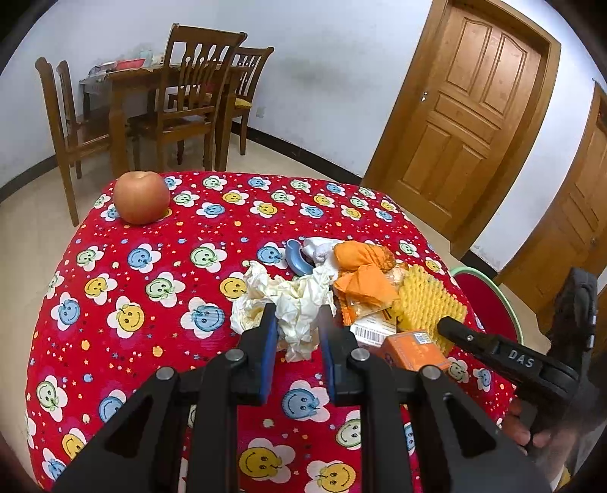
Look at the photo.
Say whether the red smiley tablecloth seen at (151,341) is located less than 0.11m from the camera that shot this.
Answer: no
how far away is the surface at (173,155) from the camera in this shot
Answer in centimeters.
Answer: I'd estimate 150.8cm.
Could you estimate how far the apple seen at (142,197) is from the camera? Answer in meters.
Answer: I'd say 0.218m.
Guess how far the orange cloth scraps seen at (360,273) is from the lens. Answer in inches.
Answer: 7.4in, roughly.
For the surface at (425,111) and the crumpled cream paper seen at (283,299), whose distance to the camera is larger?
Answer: I'd go with the surface at (425,111).
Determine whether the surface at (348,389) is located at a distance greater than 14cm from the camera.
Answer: no
